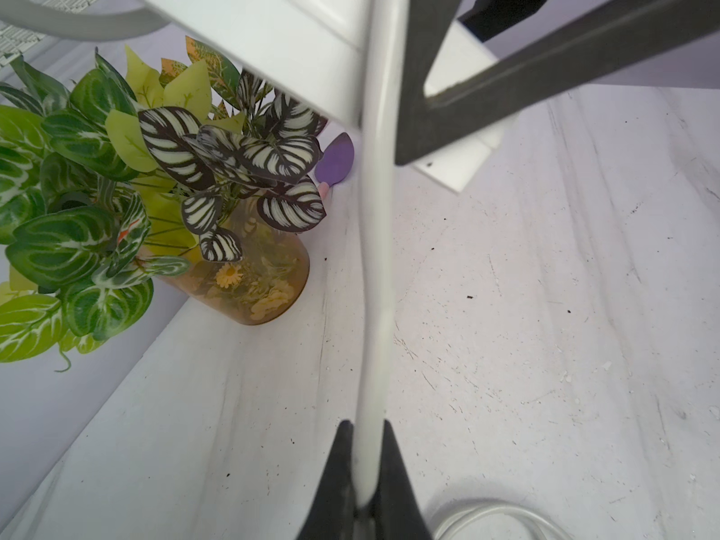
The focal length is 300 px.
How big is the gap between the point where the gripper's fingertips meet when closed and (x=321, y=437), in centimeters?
26.4

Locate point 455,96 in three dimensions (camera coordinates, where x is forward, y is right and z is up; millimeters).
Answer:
(65, 21, 36)

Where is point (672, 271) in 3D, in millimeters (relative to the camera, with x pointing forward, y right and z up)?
(298, 317, -1)

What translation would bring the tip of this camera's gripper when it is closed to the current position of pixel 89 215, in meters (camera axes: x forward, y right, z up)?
(0.097, -0.171, 0.081)

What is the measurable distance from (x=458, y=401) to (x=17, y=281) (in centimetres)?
34.5

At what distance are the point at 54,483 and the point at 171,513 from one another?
19.9 cm

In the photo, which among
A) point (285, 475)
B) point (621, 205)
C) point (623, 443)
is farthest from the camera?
point (621, 205)

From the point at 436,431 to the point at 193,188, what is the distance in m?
0.291

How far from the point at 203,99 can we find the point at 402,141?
0.721ft

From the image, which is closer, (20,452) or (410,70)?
(410,70)

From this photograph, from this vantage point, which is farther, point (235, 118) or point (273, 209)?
point (273, 209)

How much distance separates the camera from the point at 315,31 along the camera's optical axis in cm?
6.2

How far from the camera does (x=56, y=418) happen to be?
1.382 ft

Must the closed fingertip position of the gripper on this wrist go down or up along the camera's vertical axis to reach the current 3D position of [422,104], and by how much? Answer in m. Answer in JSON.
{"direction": "up", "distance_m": 0.083}

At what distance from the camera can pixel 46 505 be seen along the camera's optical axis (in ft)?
1.286

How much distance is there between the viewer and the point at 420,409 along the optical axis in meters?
0.311

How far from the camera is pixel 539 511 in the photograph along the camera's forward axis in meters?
0.246

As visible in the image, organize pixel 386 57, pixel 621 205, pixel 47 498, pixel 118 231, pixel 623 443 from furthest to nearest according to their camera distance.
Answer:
1. pixel 47 498
2. pixel 621 205
3. pixel 623 443
4. pixel 118 231
5. pixel 386 57

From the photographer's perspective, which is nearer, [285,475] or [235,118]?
[235,118]

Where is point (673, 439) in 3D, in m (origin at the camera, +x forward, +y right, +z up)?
(0.240, 0.255, -0.129)

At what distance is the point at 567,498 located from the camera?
245mm

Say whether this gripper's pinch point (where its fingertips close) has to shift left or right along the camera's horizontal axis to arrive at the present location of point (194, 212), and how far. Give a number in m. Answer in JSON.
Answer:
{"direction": "left", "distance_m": 0.108}

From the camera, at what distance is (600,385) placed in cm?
27.2

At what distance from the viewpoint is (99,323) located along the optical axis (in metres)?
0.210

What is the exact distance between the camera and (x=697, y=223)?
1.025 feet

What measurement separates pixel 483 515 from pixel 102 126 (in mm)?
412

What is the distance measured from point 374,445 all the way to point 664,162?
493 millimetres
